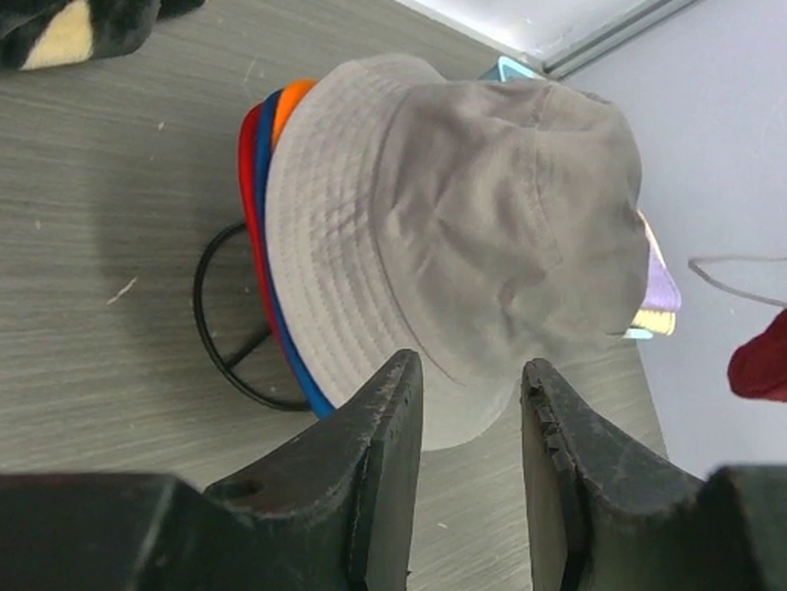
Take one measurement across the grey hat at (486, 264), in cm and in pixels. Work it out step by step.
Actual span ≈ 18.3 cm
Edges: (265, 225), (644, 293)
Span in the image = √((644 − 265)² + (293 − 225)²) = 385 px
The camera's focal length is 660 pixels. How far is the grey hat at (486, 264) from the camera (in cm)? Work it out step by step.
Depth = focal length × actual span ÷ span in the image = 660 × 18.3 ÷ 385 = 31.4 cm
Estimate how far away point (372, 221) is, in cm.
30.4
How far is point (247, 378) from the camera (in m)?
0.431
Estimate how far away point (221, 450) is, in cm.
40.1
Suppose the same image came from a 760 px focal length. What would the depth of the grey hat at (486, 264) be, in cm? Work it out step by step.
Depth = focal length × actual span ÷ span in the image = 760 × 18.3 ÷ 385 = 36.1 cm
